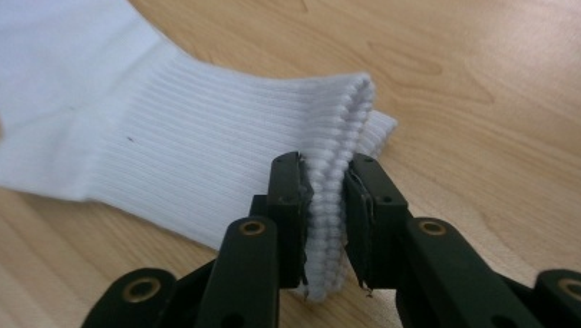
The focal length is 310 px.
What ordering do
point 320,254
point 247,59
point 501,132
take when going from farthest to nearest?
point 247,59, point 501,132, point 320,254

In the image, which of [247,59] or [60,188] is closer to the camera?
[60,188]

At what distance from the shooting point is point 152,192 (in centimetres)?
10.4

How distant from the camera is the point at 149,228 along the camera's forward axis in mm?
121

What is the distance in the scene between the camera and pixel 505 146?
0.125 meters

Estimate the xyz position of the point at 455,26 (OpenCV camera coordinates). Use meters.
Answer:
(0.080, -0.067, 0.149)

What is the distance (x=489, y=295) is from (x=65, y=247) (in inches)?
5.69

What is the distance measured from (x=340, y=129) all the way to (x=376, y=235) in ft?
0.116

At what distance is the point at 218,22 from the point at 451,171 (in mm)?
133

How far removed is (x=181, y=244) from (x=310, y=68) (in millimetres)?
95

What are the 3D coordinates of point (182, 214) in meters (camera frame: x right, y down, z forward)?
(-0.035, 0.016, 0.101)

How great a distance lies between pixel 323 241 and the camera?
8.7 centimetres

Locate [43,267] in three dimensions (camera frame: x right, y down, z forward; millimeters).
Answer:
(-97, 41, 123)

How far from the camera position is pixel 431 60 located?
0.143 metres

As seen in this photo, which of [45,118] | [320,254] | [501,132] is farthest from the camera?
[501,132]

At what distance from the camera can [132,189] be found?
10.4cm

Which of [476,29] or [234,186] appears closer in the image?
[234,186]

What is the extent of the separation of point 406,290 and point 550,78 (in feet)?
0.420

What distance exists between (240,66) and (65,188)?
0.289 feet

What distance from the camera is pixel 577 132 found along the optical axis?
0.125 metres

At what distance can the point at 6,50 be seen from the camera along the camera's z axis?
0.492 feet

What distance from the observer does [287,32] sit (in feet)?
0.509

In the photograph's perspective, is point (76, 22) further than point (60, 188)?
Yes
